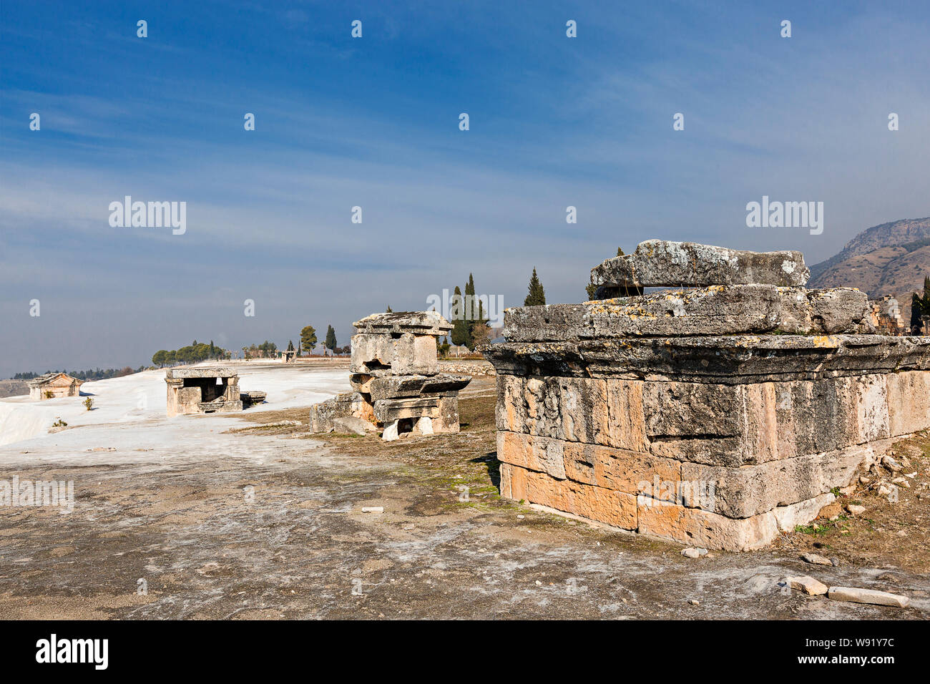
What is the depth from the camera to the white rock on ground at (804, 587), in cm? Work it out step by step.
Edge pixels: (788, 577), (826, 593)
Actual span across the line of sight: about 24.0 cm
Span in pixels = sqrt((826 - 788)^2 + (593 - 577)^2) = 41 px
Focal length: about 590 px
Distance from the camera = focal length * actual span / span in pixels = 590 * 24.0 / 41 = 345.4 cm
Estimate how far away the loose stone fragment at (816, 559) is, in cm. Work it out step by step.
Edge pixels: (800, 557), (832, 562)
Actual span across the line of sight: about 22.0 cm
Span in pixels = sqrt((832 - 800)^2 + (562 - 557)^2) = 32 px
Distance from the camera = focal length * actual span / span in pixels = 590 * 22.0 / 32 = 405.6 cm
